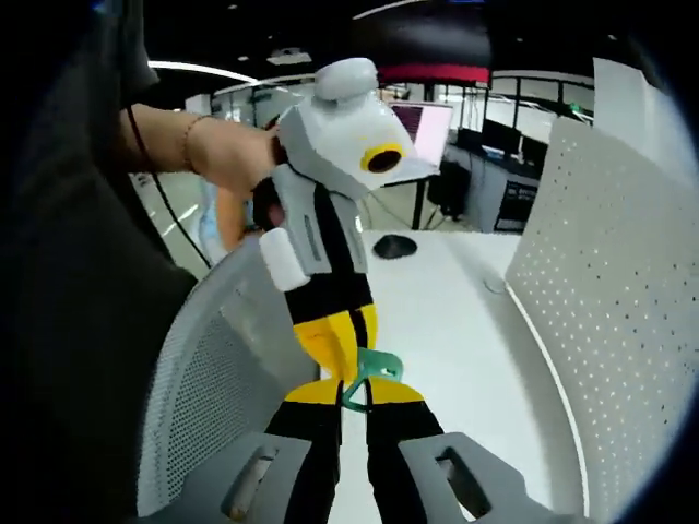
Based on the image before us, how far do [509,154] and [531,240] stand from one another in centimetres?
283.5

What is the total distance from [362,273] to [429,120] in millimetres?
750

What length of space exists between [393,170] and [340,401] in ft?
0.453

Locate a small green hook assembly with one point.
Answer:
(376, 368)

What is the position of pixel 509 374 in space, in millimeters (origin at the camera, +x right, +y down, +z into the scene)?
(247, 166, 279)

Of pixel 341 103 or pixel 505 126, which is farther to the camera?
pixel 505 126

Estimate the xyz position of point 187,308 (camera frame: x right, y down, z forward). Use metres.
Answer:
(-0.156, 0.036, 0.175)

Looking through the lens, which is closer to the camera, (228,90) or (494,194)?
(494,194)

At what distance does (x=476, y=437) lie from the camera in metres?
0.213

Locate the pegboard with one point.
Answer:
[623, 328]

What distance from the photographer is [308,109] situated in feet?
0.356

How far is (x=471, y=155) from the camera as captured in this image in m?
2.198

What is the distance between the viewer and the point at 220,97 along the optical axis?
3.688 meters

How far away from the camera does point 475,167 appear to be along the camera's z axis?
2173 millimetres

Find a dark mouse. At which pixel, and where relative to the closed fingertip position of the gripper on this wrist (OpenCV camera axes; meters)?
[394,247], offset (0.079, -0.106, 0.376)

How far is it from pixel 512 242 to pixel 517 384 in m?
0.477

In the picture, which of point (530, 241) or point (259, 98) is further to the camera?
point (259, 98)

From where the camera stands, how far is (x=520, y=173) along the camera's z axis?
1771mm

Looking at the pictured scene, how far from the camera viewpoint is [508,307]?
1.281 feet

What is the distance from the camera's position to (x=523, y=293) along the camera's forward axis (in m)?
0.374
